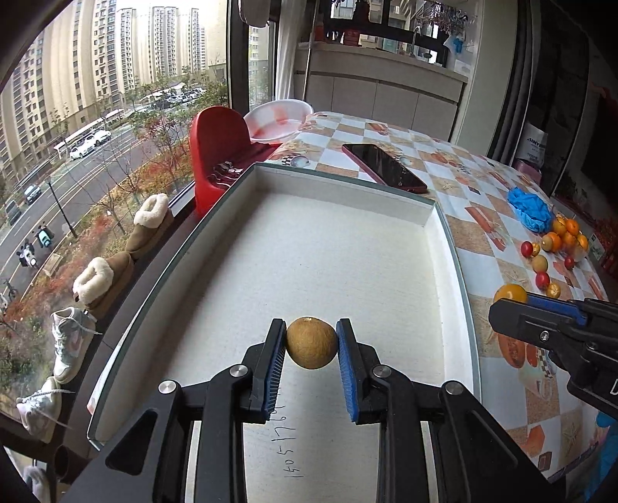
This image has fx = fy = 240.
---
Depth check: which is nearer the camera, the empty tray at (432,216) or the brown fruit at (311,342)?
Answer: brown fruit
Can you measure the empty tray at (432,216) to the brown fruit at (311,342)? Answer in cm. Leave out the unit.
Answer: 20.9
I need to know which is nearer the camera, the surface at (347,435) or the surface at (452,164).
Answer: surface at (347,435)
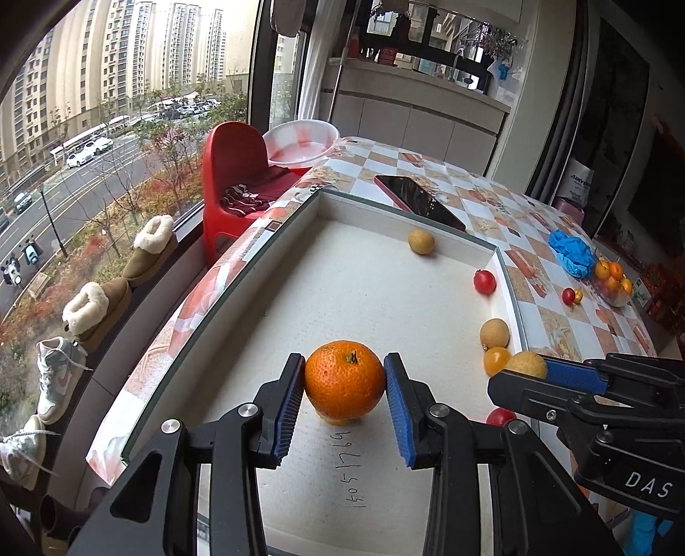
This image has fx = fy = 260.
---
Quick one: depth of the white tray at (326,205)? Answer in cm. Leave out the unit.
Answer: 27.5
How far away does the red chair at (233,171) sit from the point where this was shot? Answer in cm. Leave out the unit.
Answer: 77.6
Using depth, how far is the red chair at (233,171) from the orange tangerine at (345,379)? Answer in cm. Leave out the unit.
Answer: 89.5
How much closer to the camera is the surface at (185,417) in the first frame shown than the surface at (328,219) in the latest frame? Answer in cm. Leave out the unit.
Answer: 22.3
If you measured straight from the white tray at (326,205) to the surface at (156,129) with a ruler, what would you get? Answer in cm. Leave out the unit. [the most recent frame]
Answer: 96.6
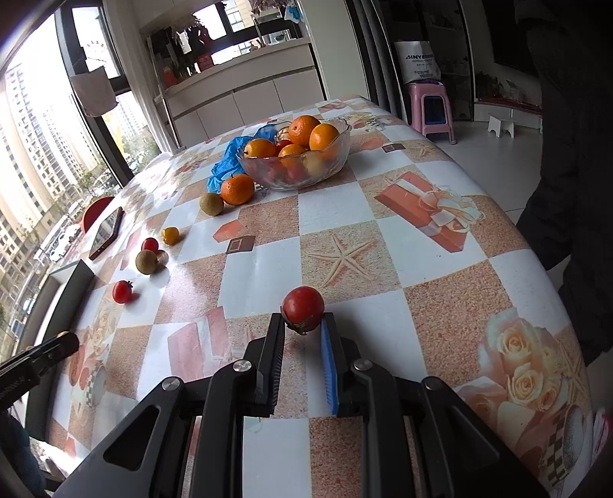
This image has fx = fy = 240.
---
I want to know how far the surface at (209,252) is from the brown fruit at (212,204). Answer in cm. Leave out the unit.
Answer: 6.1
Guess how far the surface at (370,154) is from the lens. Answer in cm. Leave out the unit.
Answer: 24.9
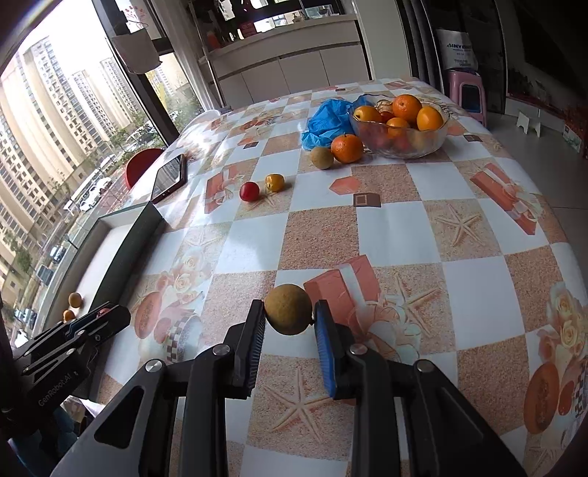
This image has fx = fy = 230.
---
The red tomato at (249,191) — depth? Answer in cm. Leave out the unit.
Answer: 23.7
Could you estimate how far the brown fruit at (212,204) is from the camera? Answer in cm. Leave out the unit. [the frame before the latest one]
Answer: 23.4
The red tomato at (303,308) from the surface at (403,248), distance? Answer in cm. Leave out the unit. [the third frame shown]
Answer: 8.5
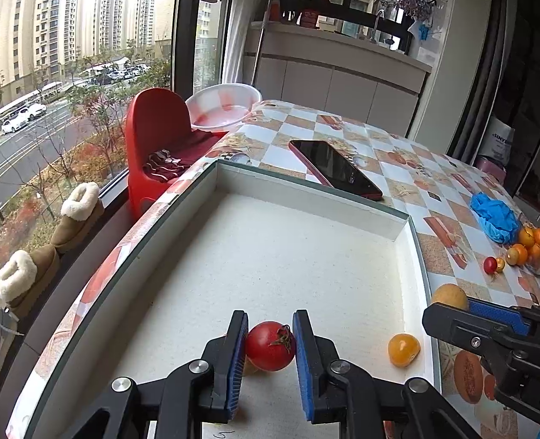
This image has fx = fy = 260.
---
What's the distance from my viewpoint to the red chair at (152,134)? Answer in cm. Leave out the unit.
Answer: 78.5
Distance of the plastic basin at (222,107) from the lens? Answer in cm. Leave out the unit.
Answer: 127.0
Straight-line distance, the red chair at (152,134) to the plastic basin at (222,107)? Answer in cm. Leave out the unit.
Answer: 59.2
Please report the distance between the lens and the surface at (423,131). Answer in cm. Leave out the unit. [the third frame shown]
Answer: 127.6
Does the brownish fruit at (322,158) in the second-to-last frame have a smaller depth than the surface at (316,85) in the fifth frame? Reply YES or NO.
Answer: YES
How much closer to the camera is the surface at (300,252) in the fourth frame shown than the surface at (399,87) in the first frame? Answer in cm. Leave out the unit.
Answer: 98.0
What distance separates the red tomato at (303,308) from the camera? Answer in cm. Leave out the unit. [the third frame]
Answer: 11.1
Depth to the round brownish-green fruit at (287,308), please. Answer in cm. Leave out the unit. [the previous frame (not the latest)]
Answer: 10.8
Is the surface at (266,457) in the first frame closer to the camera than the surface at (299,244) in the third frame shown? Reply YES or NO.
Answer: YES
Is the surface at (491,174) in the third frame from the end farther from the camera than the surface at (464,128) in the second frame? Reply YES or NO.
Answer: NO
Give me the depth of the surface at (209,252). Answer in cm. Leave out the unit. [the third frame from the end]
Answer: 20.5
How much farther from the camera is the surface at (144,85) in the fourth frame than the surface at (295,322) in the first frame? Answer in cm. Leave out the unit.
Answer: 77.4
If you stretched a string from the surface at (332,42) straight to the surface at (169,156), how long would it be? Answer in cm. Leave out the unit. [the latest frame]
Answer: 119.4
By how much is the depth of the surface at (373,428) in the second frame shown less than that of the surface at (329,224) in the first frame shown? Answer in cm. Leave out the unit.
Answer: 9.9
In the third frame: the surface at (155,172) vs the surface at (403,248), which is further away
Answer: surface at (155,172)
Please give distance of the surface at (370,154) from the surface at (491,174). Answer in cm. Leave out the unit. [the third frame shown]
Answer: 137.5
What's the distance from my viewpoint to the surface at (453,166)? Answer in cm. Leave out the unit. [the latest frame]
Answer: 54.3
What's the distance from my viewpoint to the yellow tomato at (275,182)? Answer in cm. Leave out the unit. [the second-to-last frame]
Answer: 23.6
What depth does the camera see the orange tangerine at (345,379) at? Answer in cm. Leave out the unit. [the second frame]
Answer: 10.1
